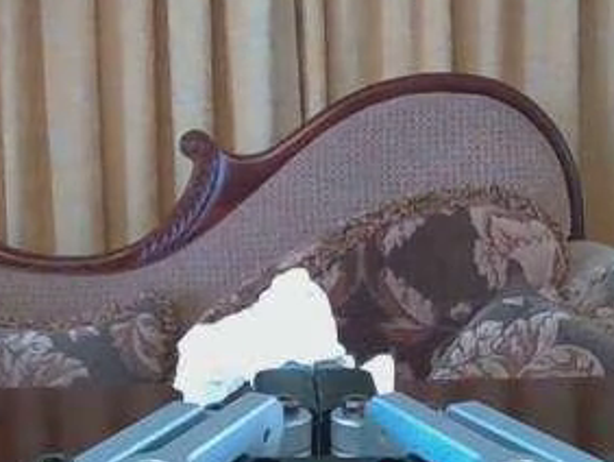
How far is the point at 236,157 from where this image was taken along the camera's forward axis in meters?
1.81

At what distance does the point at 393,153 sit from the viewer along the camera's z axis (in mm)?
1755

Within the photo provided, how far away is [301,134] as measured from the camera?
181.6 centimetres

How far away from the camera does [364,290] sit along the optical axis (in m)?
1.54

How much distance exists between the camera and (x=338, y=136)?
1789 mm

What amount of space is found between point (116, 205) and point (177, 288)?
664 millimetres

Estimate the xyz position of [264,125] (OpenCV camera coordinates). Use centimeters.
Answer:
(-11.3, -28.2, 225.1)

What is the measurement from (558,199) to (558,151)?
10.4 cm

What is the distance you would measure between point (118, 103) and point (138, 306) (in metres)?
0.81

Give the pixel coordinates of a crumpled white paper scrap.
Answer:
(260, 332)

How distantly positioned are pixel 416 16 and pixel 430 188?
0.77m

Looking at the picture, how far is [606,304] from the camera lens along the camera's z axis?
138.3 cm

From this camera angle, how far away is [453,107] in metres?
1.78

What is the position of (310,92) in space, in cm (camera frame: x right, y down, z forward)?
(0.8, -37.8, 231.0)

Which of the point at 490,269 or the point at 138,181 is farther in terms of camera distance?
the point at 138,181

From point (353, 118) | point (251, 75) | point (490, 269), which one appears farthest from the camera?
point (251, 75)

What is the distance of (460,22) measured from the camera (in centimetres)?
230.9

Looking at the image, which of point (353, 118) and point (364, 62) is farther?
point (364, 62)
